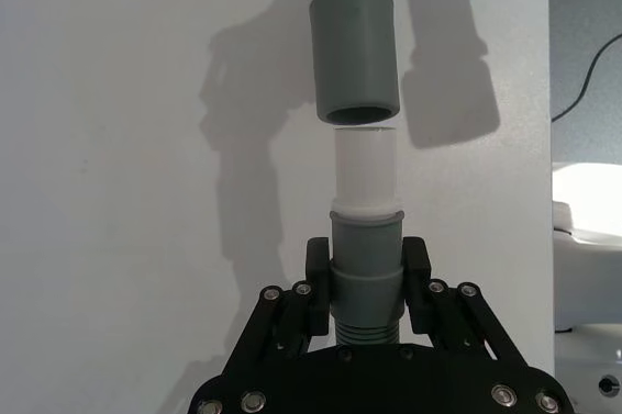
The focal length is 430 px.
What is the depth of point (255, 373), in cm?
11.1
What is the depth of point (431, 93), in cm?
26.9
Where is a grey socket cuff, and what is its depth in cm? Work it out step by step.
Position in the image: (353, 56)
Edges: (314, 57), (395, 51)
Apparent size = sqrt((395 - 314)^2 + (57 - 51)^2) = 81 px
True size: about 3.0 cm
Depth = focal length * true size / apparent size = 430 * 3.0 / 81 = 15.9 cm
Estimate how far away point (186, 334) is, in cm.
20.7
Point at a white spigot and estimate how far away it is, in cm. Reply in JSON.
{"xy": [364, 167], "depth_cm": 15.6}
